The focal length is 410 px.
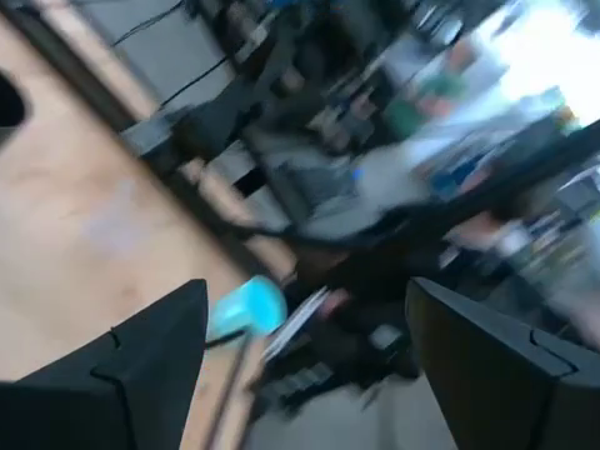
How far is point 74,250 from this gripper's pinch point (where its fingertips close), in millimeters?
496

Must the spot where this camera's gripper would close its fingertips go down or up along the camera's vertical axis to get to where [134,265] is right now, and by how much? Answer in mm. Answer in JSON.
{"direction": "down", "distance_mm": 39}

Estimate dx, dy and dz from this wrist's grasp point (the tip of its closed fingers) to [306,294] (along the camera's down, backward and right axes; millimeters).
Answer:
(114, -677, 9)

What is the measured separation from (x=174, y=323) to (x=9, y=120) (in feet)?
1.239

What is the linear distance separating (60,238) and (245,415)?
368mm

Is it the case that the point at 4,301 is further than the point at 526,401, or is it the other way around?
the point at 4,301

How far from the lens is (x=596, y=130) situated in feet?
1.851

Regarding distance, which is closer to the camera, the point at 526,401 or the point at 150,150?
the point at 526,401

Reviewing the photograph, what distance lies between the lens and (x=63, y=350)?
390 mm

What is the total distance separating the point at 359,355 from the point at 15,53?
33.60 inches

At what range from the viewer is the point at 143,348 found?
6.6cm

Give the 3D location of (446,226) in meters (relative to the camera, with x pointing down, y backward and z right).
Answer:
(0.003, -0.660, 0.233)

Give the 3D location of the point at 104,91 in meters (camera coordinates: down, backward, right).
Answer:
(-0.237, -0.697, -0.348)

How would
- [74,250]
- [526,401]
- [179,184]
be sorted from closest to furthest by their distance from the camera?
[526,401] < [74,250] < [179,184]

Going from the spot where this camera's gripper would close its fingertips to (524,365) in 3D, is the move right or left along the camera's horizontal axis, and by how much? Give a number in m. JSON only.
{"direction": "right", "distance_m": 0.033}

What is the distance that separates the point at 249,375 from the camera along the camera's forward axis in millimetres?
654

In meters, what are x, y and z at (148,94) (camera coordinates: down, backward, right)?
(-0.271, -0.822, -0.316)

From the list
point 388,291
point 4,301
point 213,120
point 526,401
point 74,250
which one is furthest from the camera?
point 388,291

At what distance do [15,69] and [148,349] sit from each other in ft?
2.284

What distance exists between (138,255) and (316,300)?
1.129 feet

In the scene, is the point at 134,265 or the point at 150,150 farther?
the point at 150,150

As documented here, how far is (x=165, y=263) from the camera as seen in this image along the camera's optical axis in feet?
2.062

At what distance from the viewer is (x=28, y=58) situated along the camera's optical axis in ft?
1.994

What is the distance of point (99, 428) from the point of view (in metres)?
0.051

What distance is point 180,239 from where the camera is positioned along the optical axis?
68.7 cm

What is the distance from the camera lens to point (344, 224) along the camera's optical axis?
1.146 m
